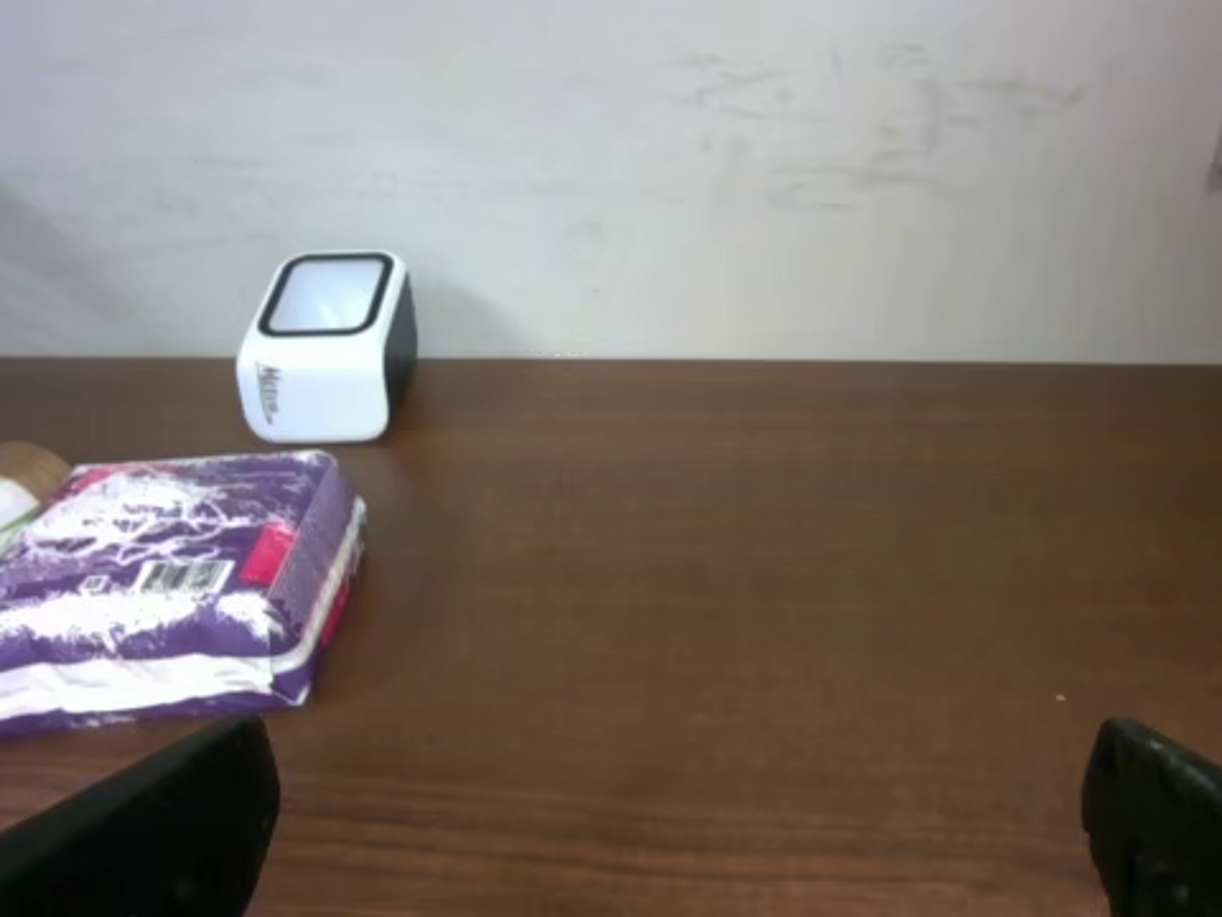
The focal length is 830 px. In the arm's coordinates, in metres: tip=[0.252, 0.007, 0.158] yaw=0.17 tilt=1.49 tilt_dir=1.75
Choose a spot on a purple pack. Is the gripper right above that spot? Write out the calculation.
Purple pack: at (154, 610)
Where the gripper would land: below the image
Gap right in the image ≈ -0.193 m
Gap up in the image ≈ 0.165 m
Image right, in the arm's axes = (cos(yaw), sin(yaw)) = (cos(0.17), sin(0.17)) = (0.986, 0.169)
Image up, in the arm's axes = (-sin(yaw), cos(yaw)) = (-0.169, 0.986)
Move = gap right * image right + gap up * image up = -0.193 * (0.986, 0.169) + 0.165 * (-0.169, 0.986) = (-0.218, 0.130) m
New position = tip + move = (0.252, 0.007) + (-0.218, 0.130) = (0.034, 0.137) m
Distance to move = sqrt((-0.218)^2 + 0.130^2) = 0.254 m
Lined up (within 0.02 m)? 0.254 >= 0.02, so no
